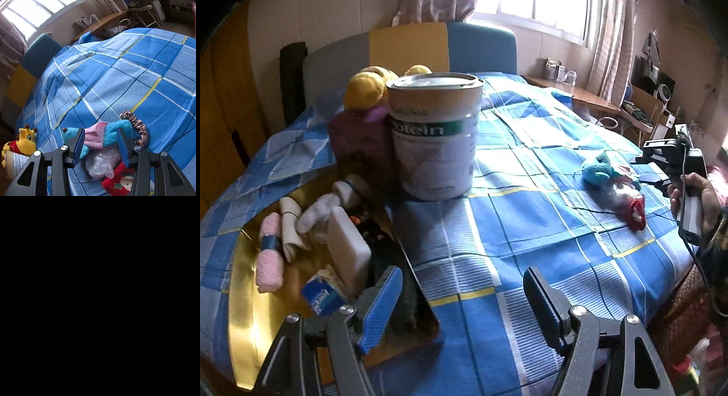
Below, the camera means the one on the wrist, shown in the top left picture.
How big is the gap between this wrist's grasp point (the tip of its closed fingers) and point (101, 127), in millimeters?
10

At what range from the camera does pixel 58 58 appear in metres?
0.55

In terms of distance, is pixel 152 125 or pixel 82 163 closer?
pixel 152 125

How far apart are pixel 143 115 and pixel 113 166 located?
0.346 feet

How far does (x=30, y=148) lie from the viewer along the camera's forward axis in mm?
270

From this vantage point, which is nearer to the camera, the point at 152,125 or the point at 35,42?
the point at 152,125

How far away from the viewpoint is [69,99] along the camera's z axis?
0.32 m

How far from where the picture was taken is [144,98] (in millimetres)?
174

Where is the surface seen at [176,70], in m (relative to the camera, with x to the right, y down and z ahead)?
(0.181, -0.069, 0.150)

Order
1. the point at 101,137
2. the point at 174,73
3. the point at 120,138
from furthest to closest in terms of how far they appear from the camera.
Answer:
the point at 174,73 > the point at 101,137 > the point at 120,138

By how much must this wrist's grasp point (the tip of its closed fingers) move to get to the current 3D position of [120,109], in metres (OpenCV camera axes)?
(0.042, -0.022, 0.068)

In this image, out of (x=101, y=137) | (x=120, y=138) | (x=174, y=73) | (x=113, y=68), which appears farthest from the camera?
(x=113, y=68)

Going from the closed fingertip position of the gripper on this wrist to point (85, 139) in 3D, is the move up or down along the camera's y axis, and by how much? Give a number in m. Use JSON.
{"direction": "down", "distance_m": 0.020}

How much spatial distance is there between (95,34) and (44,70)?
0.52 meters

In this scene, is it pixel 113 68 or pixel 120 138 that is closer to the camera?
pixel 120 138

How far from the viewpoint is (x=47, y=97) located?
1.514ft

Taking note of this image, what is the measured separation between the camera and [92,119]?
0.22m

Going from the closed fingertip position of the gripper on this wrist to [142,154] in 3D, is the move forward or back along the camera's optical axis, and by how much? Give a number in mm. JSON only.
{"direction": "back", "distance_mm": 65}

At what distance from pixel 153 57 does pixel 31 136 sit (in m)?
0.55

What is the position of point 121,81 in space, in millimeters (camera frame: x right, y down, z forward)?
(60, -44, 228)

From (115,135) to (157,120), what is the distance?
0.279 feet

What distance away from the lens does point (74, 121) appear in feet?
0.84

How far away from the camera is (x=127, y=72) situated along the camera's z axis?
9.07 inches

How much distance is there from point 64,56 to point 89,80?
0.37m

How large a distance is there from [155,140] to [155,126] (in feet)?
0.08

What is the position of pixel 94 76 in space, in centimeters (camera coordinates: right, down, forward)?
(-1.0, -6.9, 29.9)

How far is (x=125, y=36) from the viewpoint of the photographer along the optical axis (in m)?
0.33
